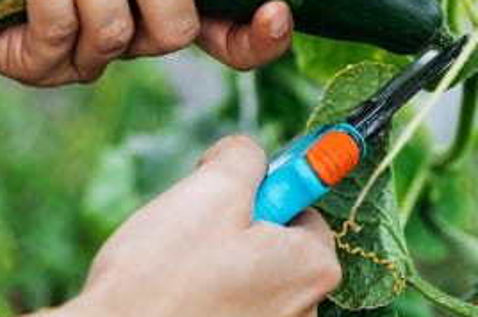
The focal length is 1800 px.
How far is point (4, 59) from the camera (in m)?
0.70
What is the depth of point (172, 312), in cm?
55.8
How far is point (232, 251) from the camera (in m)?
0.57
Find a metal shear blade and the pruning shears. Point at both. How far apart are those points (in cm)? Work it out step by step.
Metal shear blade: pixel (402, 91), depth ≈ 63.0 cm
Pruning shears: pixel (343, 141), depth ≈ 60.4 cm
Gap across the image ≈ 3.0 cm
Depth gap = 63.0 − 60.4 = 2.6 cm
Distance = √(gap across the image² + depth gap²) = √(3.0² + 2.6²) = 4.0 cm
